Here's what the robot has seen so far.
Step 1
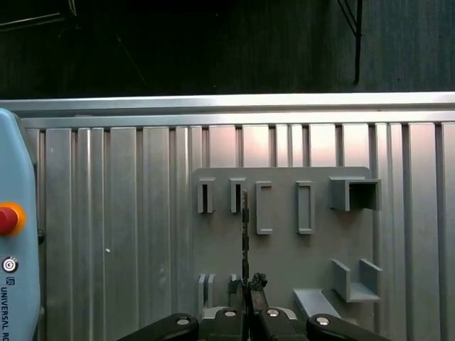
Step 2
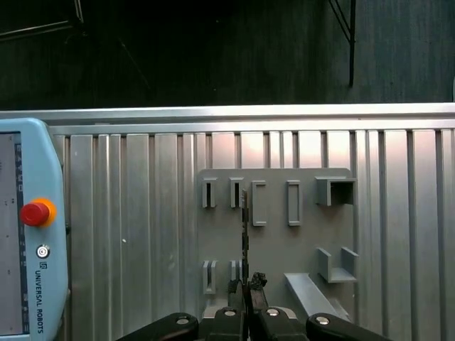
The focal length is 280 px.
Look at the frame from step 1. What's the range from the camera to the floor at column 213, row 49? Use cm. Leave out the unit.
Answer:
116.7
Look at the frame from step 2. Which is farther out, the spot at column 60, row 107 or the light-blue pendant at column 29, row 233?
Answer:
spot at column 60, row 107
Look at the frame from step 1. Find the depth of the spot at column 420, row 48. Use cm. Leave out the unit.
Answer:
117.2
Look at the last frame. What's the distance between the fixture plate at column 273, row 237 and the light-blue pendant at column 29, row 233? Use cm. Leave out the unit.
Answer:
31.4
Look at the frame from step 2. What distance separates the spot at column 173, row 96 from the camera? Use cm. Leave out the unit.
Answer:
121.5
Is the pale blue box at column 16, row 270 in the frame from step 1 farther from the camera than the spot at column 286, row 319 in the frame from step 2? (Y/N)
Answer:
Y.
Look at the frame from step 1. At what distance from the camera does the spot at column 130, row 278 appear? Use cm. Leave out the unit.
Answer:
33.2
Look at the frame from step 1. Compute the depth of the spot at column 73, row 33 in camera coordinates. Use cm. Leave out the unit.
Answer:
116.7
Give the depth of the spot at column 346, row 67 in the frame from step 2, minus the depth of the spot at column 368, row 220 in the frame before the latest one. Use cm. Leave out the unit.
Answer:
89.2
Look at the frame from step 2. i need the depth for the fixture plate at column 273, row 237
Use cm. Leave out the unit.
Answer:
37.8
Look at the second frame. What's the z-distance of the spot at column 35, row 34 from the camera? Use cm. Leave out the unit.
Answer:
104.5
